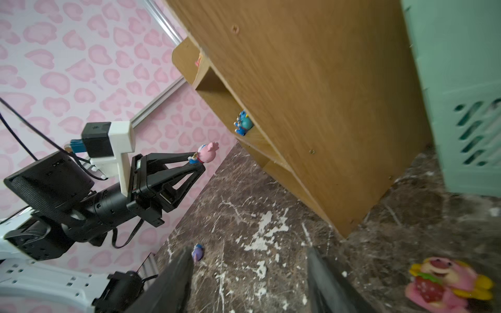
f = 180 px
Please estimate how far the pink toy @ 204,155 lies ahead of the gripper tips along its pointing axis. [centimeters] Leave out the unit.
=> 17.9
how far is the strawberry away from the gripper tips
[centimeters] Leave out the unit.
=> 20.6
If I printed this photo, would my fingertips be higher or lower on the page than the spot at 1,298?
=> higher
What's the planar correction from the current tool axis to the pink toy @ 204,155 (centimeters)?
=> left by 7.0, then down by 3.1
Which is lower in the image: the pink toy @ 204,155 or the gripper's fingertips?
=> the gripper's fingertips
